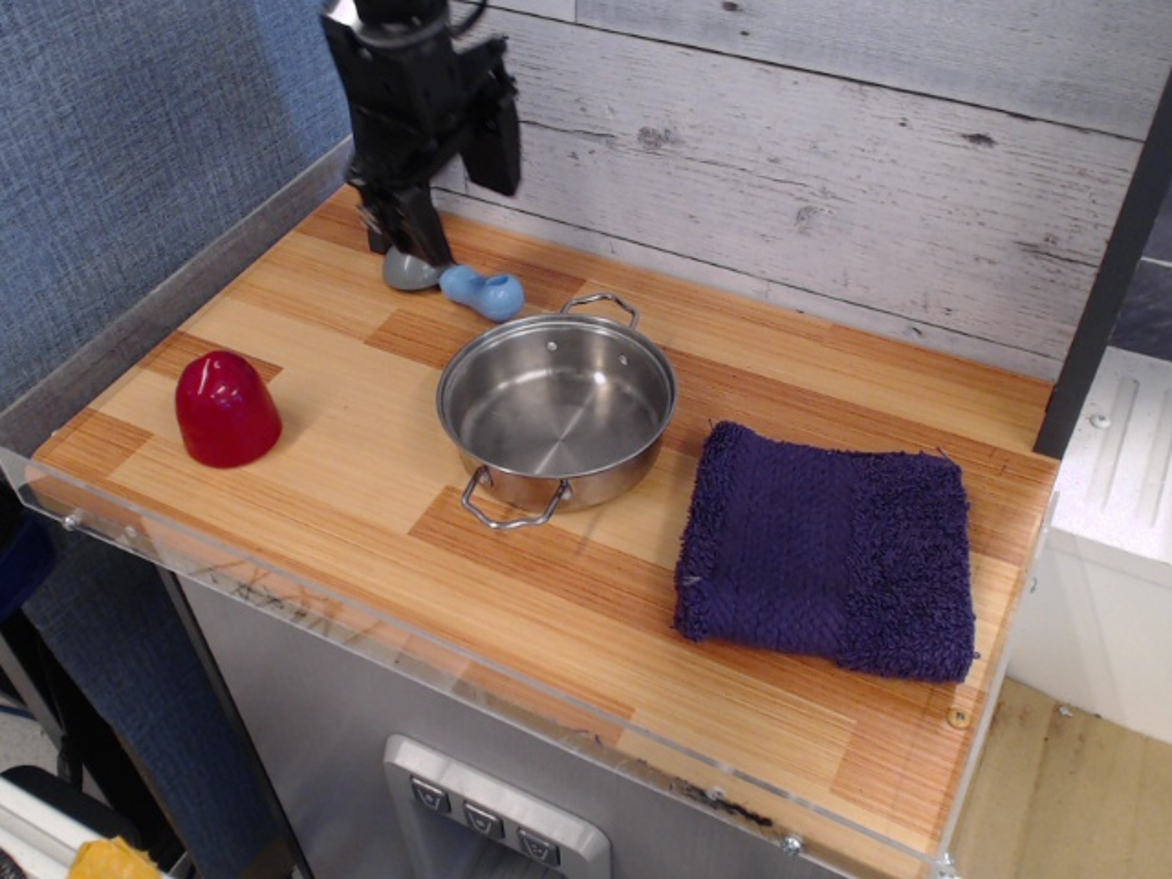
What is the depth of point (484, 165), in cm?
52.6
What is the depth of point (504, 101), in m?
0.49
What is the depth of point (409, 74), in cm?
43.9
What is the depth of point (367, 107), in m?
0.47
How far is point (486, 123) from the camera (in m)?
0.50
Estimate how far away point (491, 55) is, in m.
0.49
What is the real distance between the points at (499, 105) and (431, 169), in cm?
4.3
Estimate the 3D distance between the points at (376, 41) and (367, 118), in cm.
5.1
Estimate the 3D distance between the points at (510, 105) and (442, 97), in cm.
4.4
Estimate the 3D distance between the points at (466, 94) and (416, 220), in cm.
5.8
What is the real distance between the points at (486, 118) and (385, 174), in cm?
6.0
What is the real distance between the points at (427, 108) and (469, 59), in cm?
4.7
